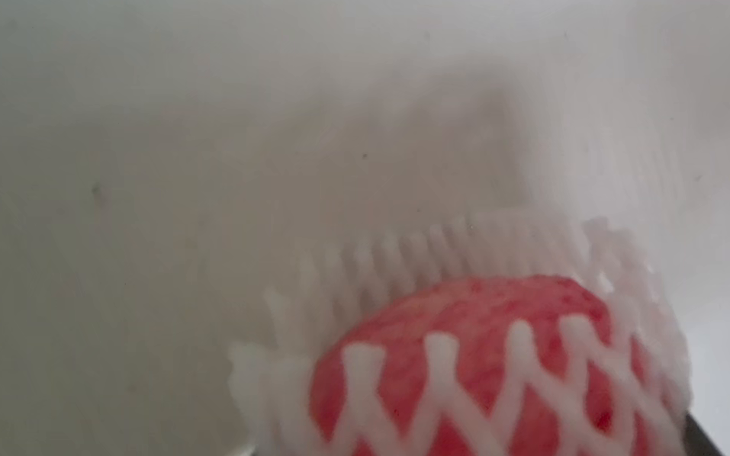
Please report the distance between the lens and pixel (720, 335). I need it in m.
About 0.153 m
distance camera pixel (367, 37)
I need it in m.
About 0.106 m
Depth to pixel (592, 96), please. I need it in m.
About 0.123 m
How far back from the lens is pixel (277, 237)? I need it in m.
About 0.112 m
Is the camera closer to pixel (675, 21) than to pixel (24, 332)?
No
What's the depth of pixel (541, 59) in this frame? I need it in m.
About 0.117 m
